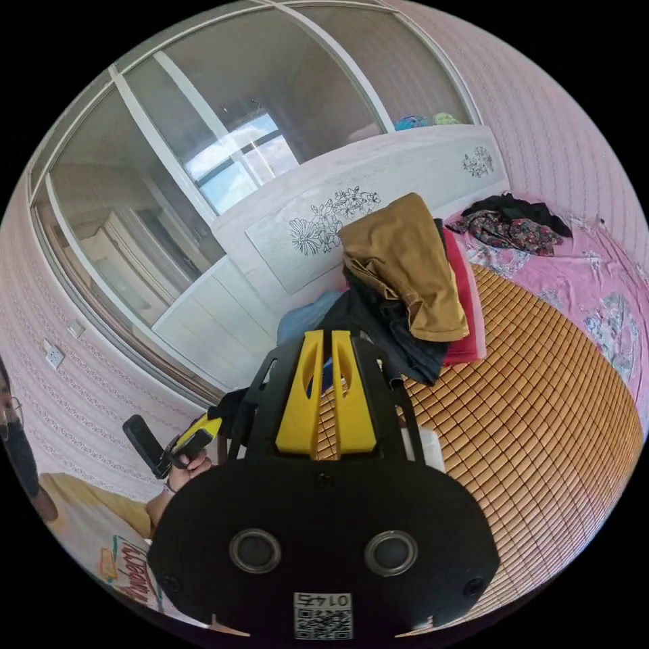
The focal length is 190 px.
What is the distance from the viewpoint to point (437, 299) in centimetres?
30.7

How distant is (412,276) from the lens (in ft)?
1.045
